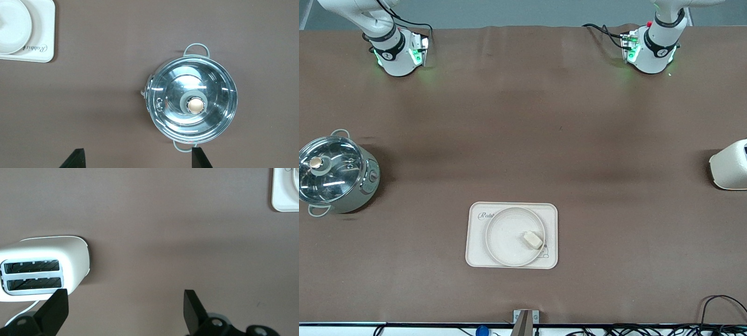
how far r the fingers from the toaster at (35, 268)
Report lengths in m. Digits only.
0.393

